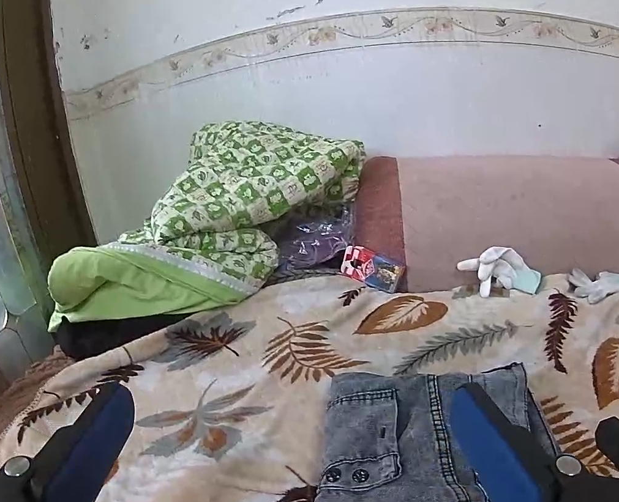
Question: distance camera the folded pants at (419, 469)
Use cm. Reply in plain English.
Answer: The folded pants at (419, 469) sits 26.8 cm from the camera.

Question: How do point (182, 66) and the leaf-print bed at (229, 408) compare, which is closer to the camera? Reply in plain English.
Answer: Comparing how far point (182, 66) and the leaf-print bed at (229, 408) are from the camera, the nearer is the leaf-print bed at (229, 408).

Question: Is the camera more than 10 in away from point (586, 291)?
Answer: Yes

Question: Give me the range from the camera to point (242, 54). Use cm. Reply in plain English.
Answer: The camera sees point (242, 54) at a depth of 89.5 cm.

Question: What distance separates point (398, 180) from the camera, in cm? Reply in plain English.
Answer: Along the camera's viewing axis, point (398, 180) is 75.1 cm out.

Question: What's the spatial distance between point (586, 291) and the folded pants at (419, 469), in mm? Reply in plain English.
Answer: The Euclidean distance from point (586, 291) to the folded pants at (419, 469) measures 522 mm.

